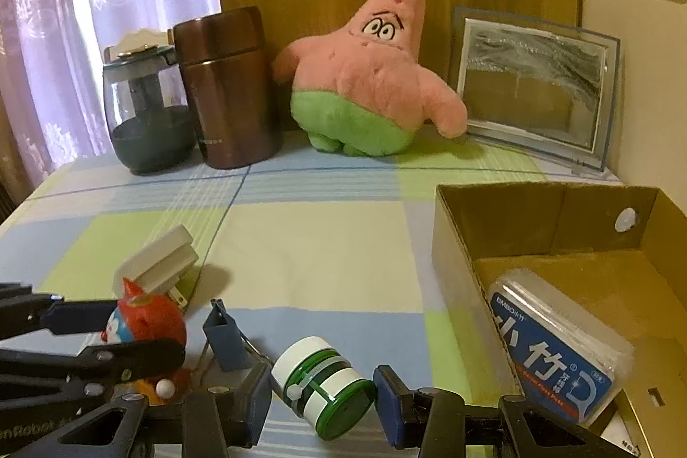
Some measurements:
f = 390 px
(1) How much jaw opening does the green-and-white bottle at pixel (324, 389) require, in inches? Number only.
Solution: 1.0
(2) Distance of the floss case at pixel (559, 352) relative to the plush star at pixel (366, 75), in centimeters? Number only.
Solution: 32.3
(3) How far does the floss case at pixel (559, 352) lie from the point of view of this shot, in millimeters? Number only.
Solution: 153
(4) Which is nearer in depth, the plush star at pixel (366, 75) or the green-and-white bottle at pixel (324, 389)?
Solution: green-and-white bottle
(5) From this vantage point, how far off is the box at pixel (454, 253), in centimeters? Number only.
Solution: 20.6
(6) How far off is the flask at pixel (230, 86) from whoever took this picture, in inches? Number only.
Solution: 15.7
